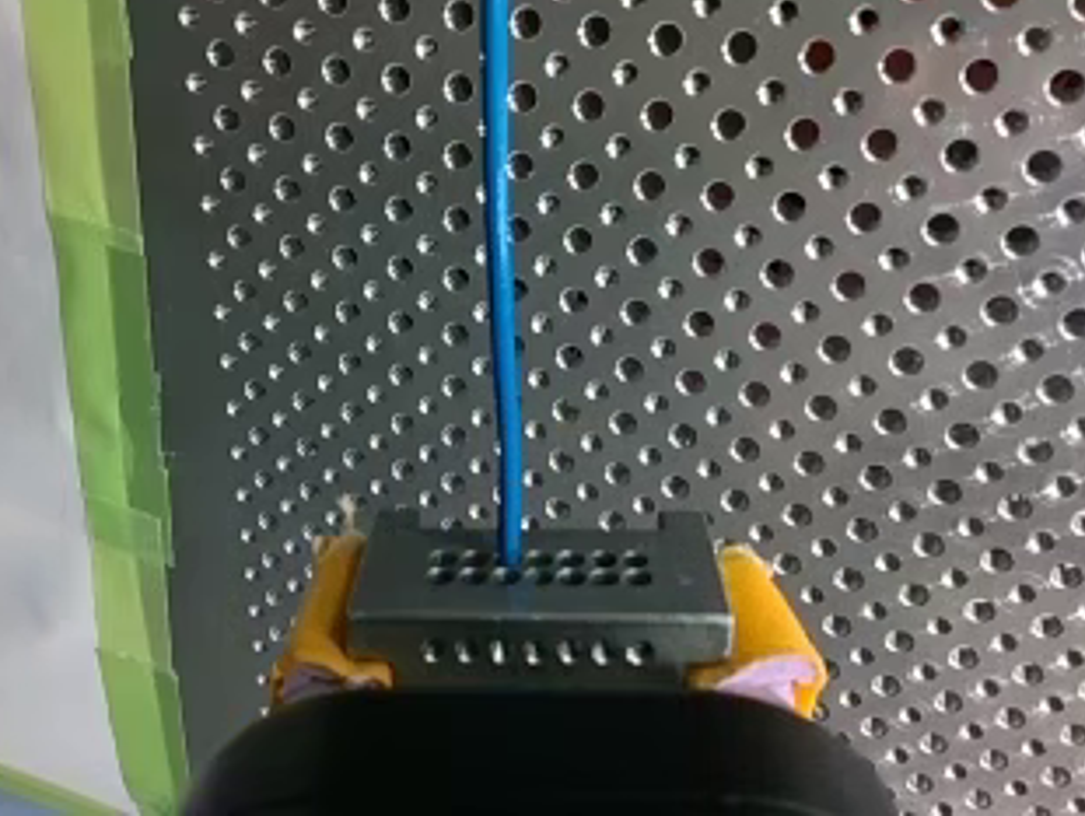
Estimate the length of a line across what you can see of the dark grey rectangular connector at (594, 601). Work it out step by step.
True size: about 4.0 cm
Edge pixels: (352, 598), (726, 603)
Apparent size = sqrt((726 - 352)^2 + (603 - 598)^2) = 374 px
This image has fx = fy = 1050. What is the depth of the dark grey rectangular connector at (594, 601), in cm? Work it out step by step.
Depth = focal length * true size / apparent size = 1050 * 4.0 / 374 = 11.2 cm
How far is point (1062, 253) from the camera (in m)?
0.278
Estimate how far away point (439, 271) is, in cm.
34.2
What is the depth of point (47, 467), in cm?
45.7
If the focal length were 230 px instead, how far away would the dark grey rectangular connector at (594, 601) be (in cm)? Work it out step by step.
Depth = focal length * true size / apparent size = 230 * 4.0 / 374 = 2.5 cm
